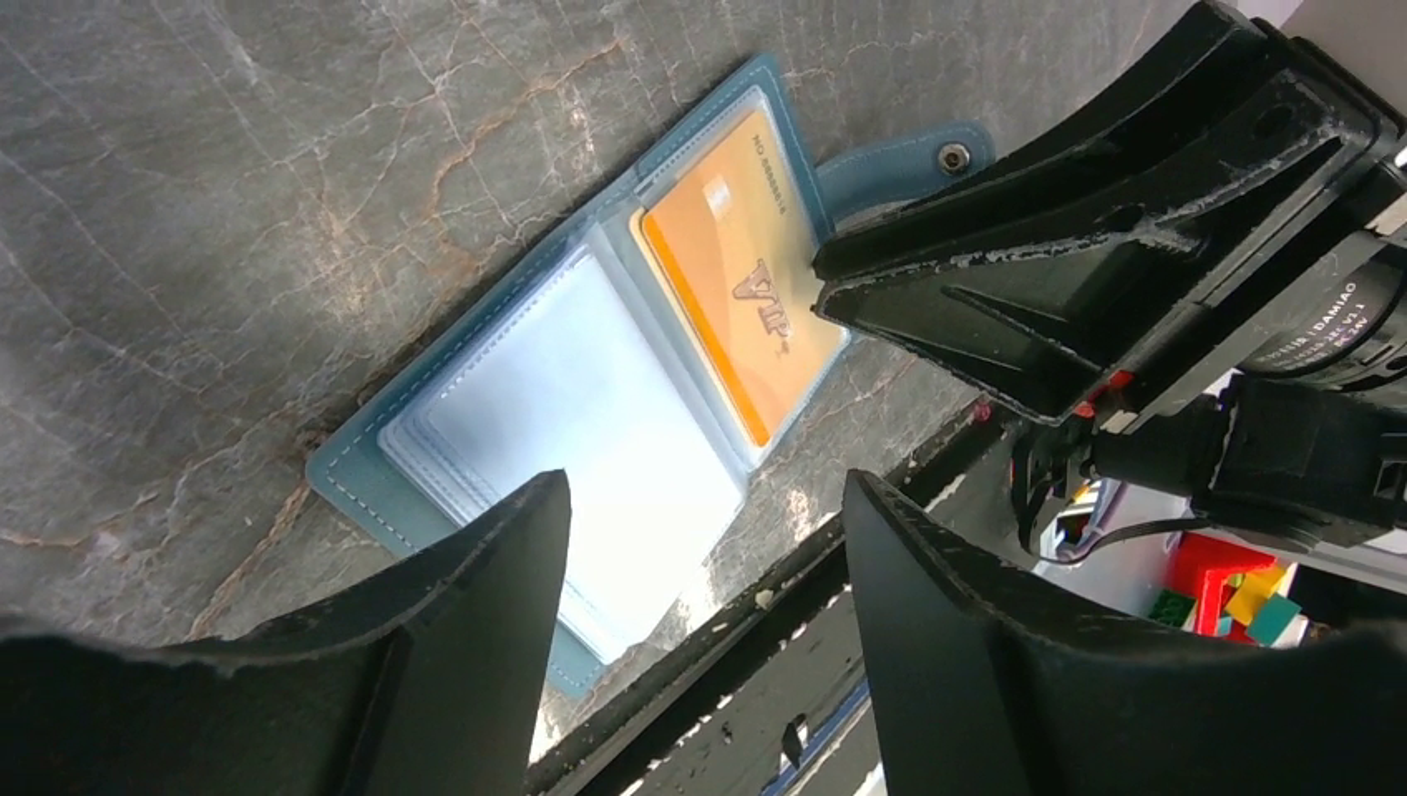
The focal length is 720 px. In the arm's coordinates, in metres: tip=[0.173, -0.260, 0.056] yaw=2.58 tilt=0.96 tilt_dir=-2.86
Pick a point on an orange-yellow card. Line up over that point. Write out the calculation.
Orange-yellow card: pixel (725, 231)
Spot straight below the gripper: (601, 452)
Gap right in the image ≈ 0.044 m
Gap up in the image ≈ 0.052 m
Image right, in the arm's axes = (cos(yaw), sin(yaw)) = (cos(2.58), sin(2.58)) = (-0.846, 0.533)
Image up, in the arm's axes = (-sin(yaw), cos(yaw)) = (-0.533, -0.846)
Move = gap right × image right + gap up × image up = 0.044 × (-0.846, 0.533) + 0.052 × (-0.533, -0.846) = (-0.065, -0.021) m
Target = tip + move = (0.173, -0.260) + (-0.065, -0.021) = (0.108, -0.281) m
Distance to move = √((-0.065)² + (-0.021)²) = 0.068 m
Already lined up (within 0.02 m)? 0.068 ≥ 0.02, so no
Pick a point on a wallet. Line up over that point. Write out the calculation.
Wallet: pixel (628, 372)
Spot straight below the gripper: (601, 452)
Gap right in the image ≈ 0.009 m
Gap up in the image ≈ 0.018 m
Image right, in the arm's axes = (cos(yaw), sin(yaw)) = (cos(2.58), sin(2.58)) = (-0.846, 0.533)
Image up, in the arm's axes = (-sin(yaw), cos(yaw)) = (-0.533, -0.846)
Move = gap right × image right + gap up × image up = 0.009 × (-0.846, 0.533) + 0.018 × (-0.533, -0.846) = (-0.017, -0.010) m
Target = tip + move = (0.173, -0.260) + (-0.017, -0.010) = (0.156, -0.270) m
Distance to move = √((-0.017)² + (-0.010)²) = 0.01972 m
Already lined up (within 0.02 m)? 0.01972 < 0.02, so yes
